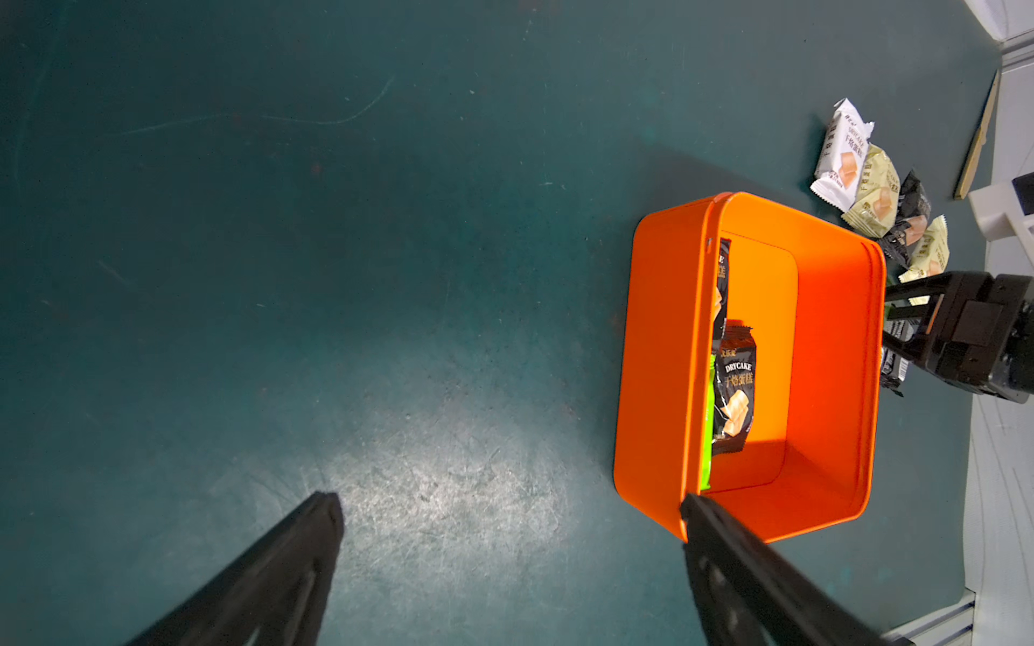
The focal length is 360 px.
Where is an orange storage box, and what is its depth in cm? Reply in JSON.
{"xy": [805, 270], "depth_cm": 29.4}
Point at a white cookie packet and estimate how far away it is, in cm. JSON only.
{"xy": [845, 146], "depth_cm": 30.9}
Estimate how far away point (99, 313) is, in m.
0.131
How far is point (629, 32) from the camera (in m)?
0.227
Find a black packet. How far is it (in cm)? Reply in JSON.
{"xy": [899, 243], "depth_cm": 36.4}
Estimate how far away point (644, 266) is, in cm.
22.0
